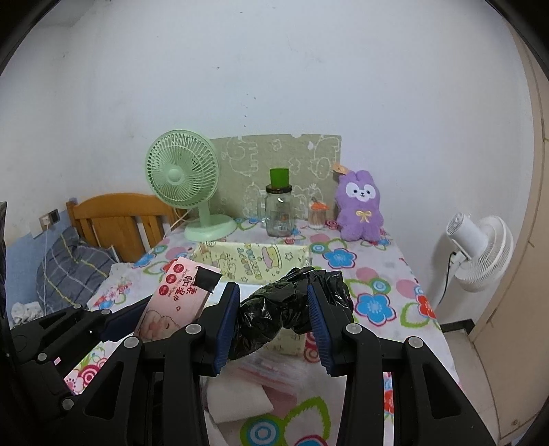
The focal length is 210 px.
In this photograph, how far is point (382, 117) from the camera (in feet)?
1.709

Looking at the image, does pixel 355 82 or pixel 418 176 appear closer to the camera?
pixel 355 82

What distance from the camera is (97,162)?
0.724 metres

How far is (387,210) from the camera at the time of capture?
65.2cm

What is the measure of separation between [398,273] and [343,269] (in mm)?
134

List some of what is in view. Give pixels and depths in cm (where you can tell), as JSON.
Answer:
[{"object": "basket", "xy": [254, 262], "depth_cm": 37.5}, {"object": "white fan", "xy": [480, 250]}, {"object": "crumpled black plastic bag", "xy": [292, 305], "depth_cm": 11.0}, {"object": "clear packet", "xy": [261, 374]}, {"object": "pack", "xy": [178, 298], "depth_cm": 13.2}, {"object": "purple plush bunny", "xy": [360, 206], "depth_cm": 54.1}]

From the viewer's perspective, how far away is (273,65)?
19.61 inches

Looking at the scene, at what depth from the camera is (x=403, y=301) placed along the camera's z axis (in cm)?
33.6

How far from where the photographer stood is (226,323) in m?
0.086

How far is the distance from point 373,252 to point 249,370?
42.0 centimetres

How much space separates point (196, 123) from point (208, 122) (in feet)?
0.157

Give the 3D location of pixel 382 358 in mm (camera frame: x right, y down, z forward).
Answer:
(42, 47, 63)

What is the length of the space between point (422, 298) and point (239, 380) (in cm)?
36.6

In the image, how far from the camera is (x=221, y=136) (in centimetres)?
63.1

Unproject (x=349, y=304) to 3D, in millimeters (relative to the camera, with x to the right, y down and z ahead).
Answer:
(50, 46, 127)

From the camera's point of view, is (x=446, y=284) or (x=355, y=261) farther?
(x=446, y=284)

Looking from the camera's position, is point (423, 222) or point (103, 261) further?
point (103, 261)

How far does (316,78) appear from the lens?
0.502 metres
